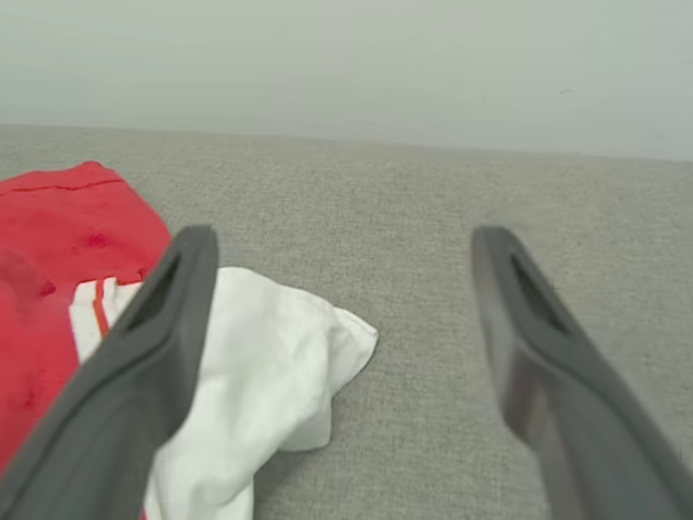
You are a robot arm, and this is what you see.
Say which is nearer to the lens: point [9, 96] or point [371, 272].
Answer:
point [371, 272]
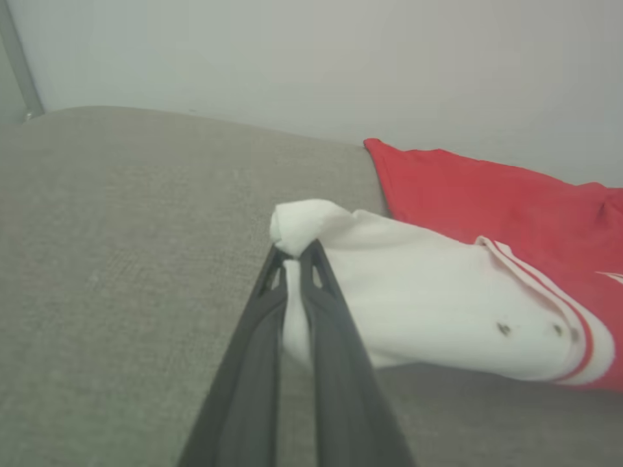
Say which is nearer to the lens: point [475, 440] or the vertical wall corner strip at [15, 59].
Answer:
point [475, 440]
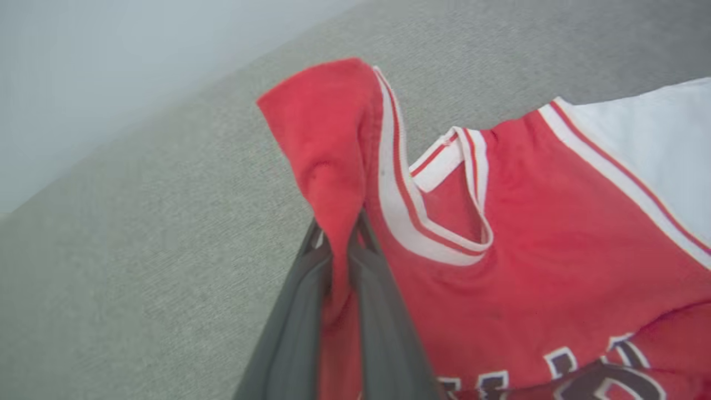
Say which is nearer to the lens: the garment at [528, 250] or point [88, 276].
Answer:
the garment at [528, 250]
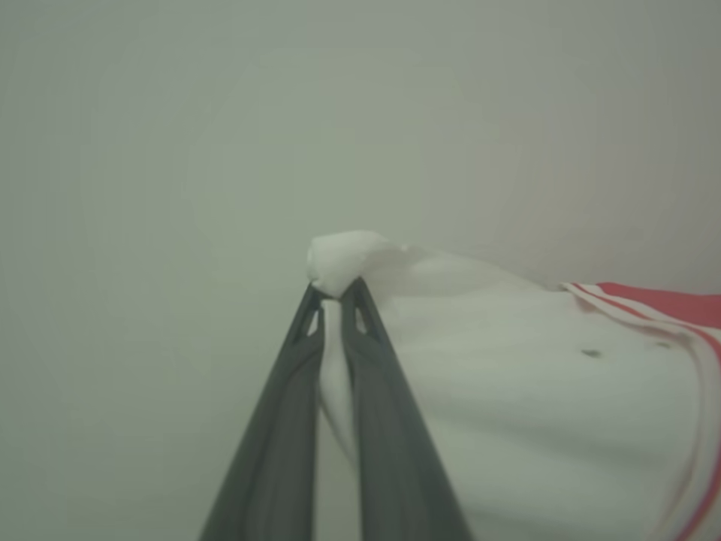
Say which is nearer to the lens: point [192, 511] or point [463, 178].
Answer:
point [463, 178]
